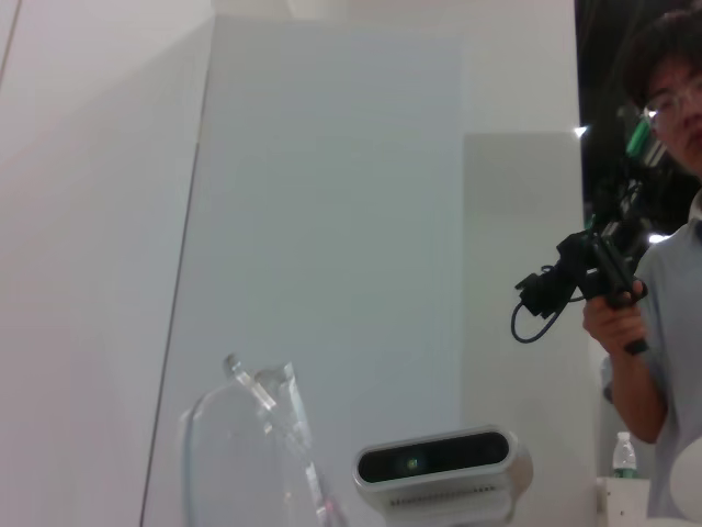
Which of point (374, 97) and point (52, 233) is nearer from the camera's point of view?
point (52, 233)

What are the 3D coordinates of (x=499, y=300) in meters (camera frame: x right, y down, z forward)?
(0.469, 0.101, 2.013)

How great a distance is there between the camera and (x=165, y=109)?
2.847 feet

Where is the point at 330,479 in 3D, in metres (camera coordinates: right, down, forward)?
(-0.016, 0.263, 0.828)

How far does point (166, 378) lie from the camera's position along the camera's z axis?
0.870 meters

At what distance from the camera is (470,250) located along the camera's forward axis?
6.761 feet

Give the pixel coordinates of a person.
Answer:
(676,296)

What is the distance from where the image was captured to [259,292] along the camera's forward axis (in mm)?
905

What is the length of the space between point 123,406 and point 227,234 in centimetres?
27.7

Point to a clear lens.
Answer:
[247,445]

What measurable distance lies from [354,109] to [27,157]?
1.694ft

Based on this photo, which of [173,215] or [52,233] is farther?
[173,215]

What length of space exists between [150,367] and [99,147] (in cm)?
28.1

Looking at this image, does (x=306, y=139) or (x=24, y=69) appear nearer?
(x=24, y=69)

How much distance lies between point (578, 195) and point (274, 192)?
1.413m

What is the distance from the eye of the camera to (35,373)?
1.990ft

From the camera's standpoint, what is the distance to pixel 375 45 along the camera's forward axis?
3.381 ft

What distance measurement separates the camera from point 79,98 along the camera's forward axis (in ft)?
2.212

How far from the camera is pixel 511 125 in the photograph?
7.147ft
